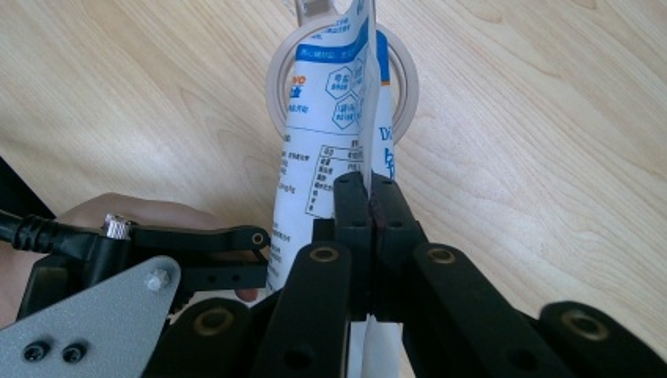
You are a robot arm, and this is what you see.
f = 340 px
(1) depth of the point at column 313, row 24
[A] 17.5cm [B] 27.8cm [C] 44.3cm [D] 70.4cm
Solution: A
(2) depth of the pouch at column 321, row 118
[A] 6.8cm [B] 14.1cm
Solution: B
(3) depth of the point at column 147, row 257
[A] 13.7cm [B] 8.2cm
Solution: A
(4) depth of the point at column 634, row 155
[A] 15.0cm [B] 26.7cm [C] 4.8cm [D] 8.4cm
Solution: B
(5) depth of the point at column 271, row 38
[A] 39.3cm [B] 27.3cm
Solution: B
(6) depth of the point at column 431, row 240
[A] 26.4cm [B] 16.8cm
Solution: A
